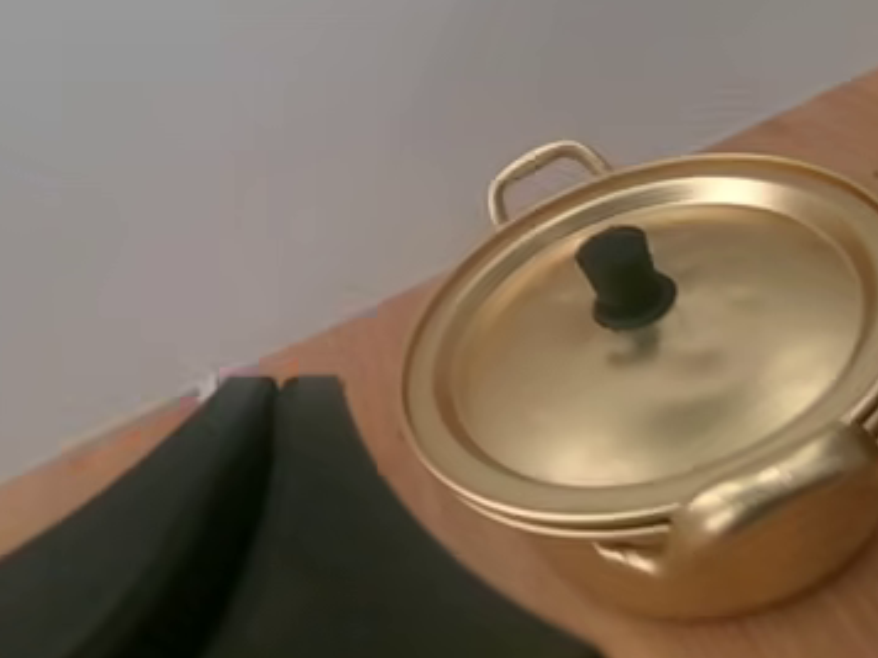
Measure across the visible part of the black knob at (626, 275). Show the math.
Real size ≈ 3.2 cm
Opposite edges: (611, 227), (642, 326)
Apparent size = √((642 - 611)² + (326 - 227)²) = 104 px
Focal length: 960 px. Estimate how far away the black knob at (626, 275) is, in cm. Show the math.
Distance = focal length · real size / apparent size = 960 · 3.2 / 104 = 29.5 cm
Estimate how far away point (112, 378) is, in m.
0.537
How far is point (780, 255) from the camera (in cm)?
30.7
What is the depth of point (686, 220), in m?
0.348
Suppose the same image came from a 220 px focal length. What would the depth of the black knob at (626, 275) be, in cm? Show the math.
Distance = focal length · real size / apparent size = 220 · 3.2 / 104 = 6.8 cm
